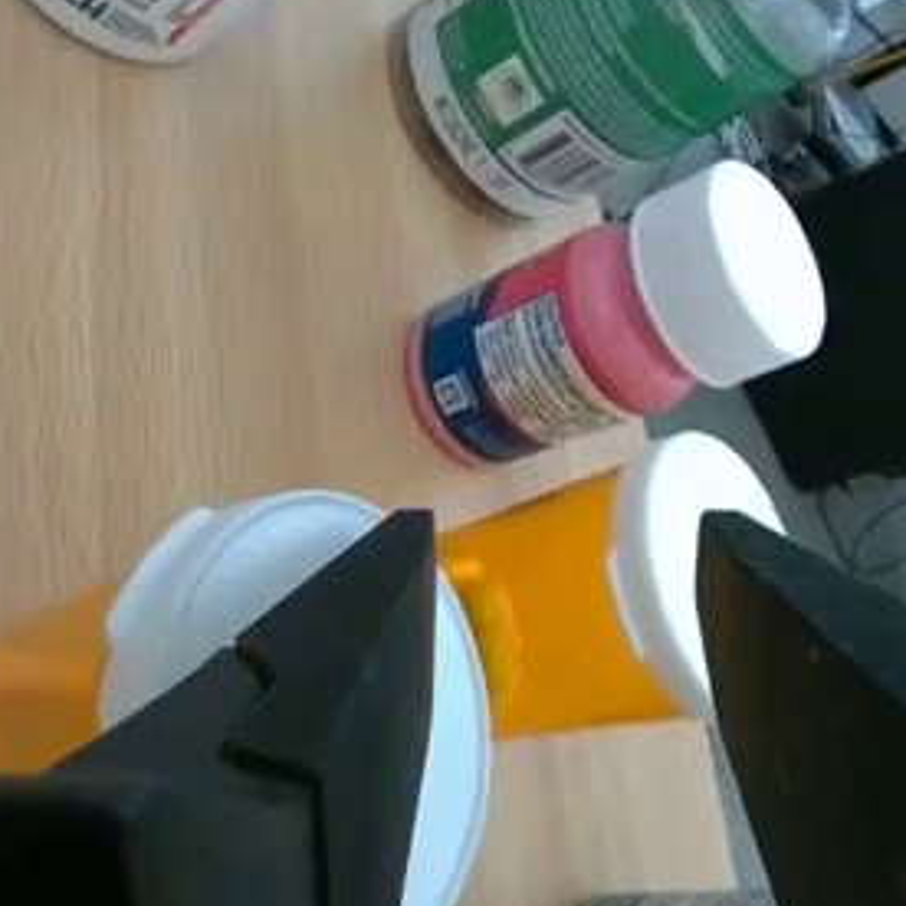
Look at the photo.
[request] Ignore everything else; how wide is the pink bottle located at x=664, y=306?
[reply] roughly 3.5 cm
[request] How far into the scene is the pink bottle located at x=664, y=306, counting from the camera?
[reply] 18.2 cm.
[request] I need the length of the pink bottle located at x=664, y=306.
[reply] Around 8.4 cm, longest side.
